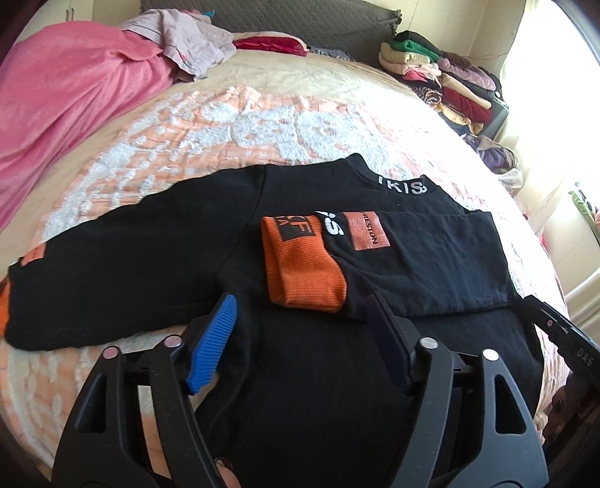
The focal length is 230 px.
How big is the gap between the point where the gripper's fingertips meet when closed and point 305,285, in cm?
2.7

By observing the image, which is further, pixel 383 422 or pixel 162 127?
pixel 162 127

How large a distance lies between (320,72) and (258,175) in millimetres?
819

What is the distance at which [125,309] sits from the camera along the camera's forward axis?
0.131 metres

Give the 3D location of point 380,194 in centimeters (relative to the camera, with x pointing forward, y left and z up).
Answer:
(26.9, -9.9, 5.6)

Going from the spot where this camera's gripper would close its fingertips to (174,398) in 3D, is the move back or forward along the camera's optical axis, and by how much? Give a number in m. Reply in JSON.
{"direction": "back", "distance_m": 0.084}

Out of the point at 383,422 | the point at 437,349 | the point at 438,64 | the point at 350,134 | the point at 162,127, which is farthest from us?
the point at 438,64

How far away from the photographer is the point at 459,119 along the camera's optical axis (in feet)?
4.058

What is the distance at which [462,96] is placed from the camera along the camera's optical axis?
3.660ft

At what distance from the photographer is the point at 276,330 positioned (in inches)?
5.93

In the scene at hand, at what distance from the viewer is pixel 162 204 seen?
19.1 centimetres

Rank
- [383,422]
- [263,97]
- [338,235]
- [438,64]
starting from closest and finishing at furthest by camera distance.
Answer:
[383,422], [338,235], [263,97], [438,64]

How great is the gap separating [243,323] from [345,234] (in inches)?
5.00

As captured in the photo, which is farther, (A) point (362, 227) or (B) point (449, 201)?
(B) point (449, 201)

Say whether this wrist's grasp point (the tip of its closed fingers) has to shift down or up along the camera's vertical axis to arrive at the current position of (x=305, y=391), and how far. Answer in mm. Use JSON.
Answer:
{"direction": "down", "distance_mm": 61}

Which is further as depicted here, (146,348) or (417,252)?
(417,252)

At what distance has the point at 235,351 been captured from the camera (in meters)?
0.126

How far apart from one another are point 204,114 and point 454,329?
467 millimetres

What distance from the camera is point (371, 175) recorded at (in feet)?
0.938

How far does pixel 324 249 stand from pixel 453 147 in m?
0.636

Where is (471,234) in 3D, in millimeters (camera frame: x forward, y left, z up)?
(267, -248, 7)

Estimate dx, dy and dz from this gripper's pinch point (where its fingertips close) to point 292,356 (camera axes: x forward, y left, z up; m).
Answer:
(0.011, 0.005, -0.043)

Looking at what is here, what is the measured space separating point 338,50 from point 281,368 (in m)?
1.985

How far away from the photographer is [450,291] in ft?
0.655

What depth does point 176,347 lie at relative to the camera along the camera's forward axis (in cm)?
6.8

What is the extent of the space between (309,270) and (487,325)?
0.216 m

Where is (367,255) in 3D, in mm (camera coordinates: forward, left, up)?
(211, -64, -15)
